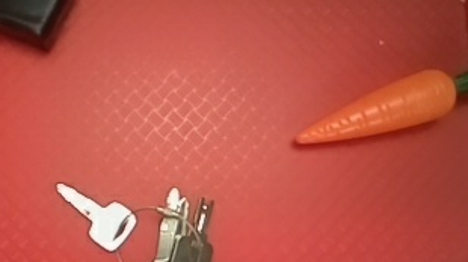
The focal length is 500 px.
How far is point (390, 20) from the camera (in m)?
0.307
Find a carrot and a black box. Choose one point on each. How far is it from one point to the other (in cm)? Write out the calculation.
Carrot: at (388, 109), depth ~ 28.4 cm
Black box: at (23, 0), depth ~ 28.4 cm
Difference in the image plane ~ 22.0 cm
Depth difference = 28.4 - 28.4 = 0.0 cm
Total distance = sqrt(difference in the image plane**2 + depth difference**2) = sqrt(22.0**2 + 0.0**2) = 22.0 cm
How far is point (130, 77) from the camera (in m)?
0.303
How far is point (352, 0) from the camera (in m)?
0.308
